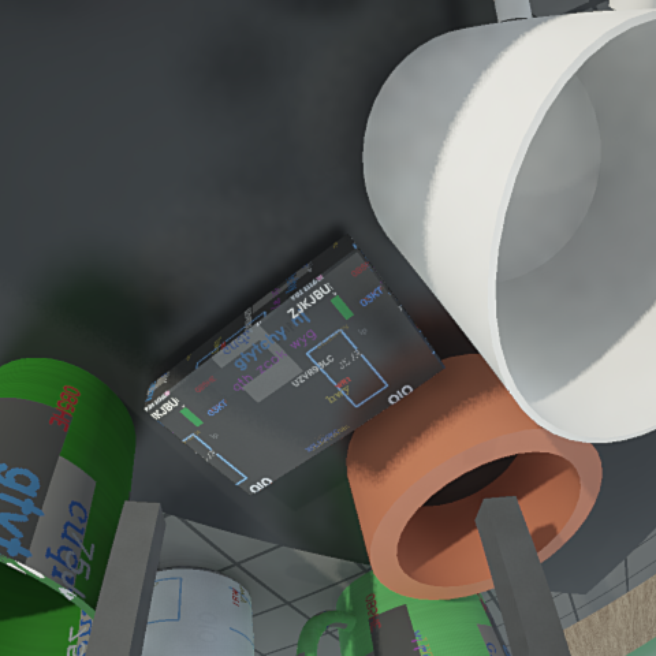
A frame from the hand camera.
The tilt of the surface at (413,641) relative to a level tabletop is 87°.
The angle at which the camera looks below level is 61°.
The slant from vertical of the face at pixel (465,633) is 3°.
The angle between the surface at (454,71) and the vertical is 1°.
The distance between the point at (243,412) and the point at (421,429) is 6.1 cm.
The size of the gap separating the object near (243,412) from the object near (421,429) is 0.4 cm.
